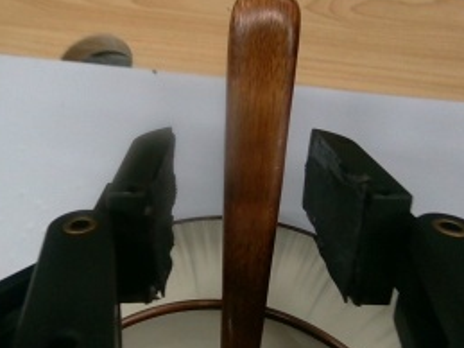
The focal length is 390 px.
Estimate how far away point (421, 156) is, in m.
0.190
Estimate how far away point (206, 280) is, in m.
0.148
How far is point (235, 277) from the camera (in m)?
0.076
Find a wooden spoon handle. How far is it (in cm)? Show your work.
Pixel: (264, 29)
Edge pixels: (225, 174), (282, 178)
Size in the image = √((282 − 225)² + (178 − 174)²) = 57 px
Actual size ≈ 1.0 cm
Distance from the camera = focal length × actual size ÷ size in the image = 390 × 1.0 ÷ 57 = 6.8 cm
